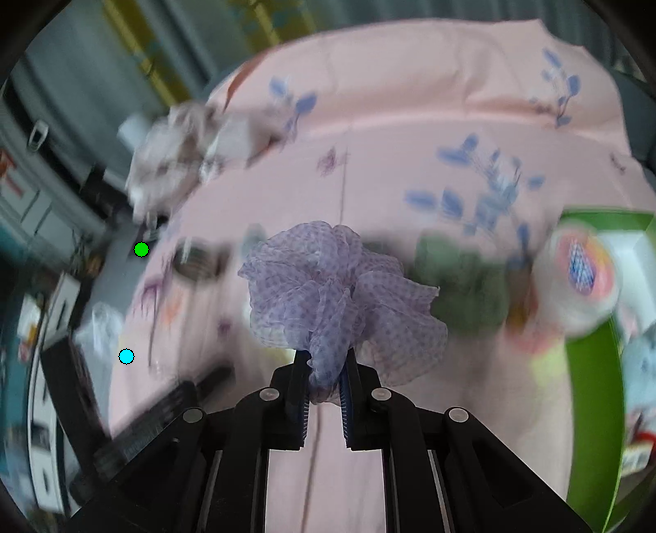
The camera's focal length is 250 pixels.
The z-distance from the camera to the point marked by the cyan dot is 300 mm.
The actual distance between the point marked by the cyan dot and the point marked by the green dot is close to 1203 mm.
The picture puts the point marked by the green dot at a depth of 1184 mm.
